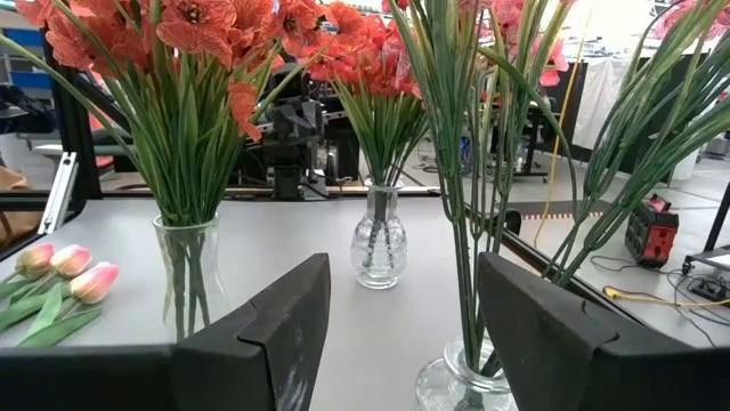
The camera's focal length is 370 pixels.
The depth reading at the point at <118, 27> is 7.7 inches.
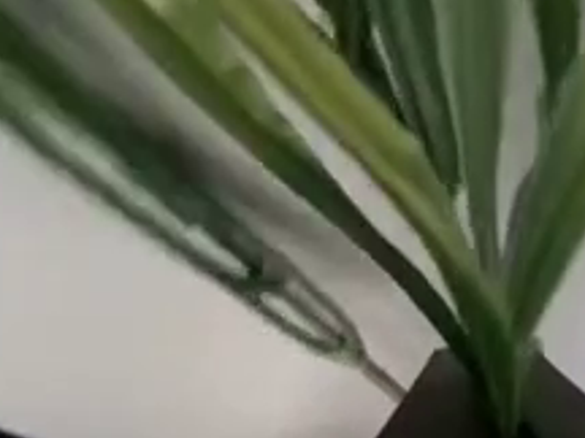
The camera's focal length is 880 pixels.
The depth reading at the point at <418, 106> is 4.0 inches.
